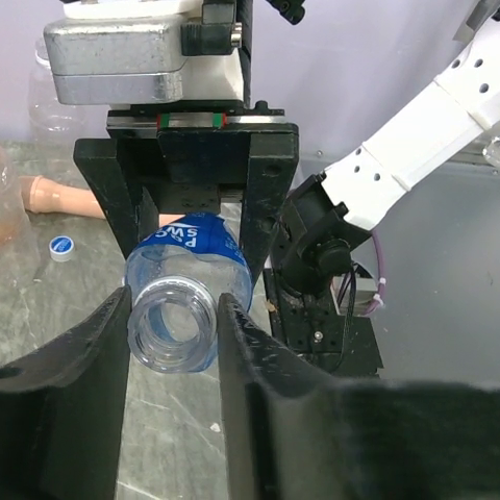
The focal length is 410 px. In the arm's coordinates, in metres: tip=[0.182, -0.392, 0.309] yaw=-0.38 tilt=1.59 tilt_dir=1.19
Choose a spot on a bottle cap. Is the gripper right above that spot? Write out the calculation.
Bottle cap: pixel (63, 247)
Going straight down, the gripper lands at: (157, 479)
Error right in the picture ≈ -0.135 m
Error up in the picture ≈ 0.251 m
Picture right, in the arm's axes = (cos(yaw), sin(yaw)) = (cos(-0.38), sin(-0.38)) = (0.929, -0.371)
Picture up, in the arm's axes = (-sin(yaw), cos(yaw)) = (0.371, 0.929)
Move = error right × picture right + error up × picture up = -0.135 × (0.929, -0.371) + 0.251 × (0.371, 0.929) = (-0.032, 0.283) m
Target = tip + move = (0.182, -0.392) + (-0.032, 0.283) = (0.150, -0.109) m
Length of the move = √((-0.032)² + 0.283²) = 0.285 m
Lined up (within 0.02 m)? 0.285 ≥ 0.02, so no
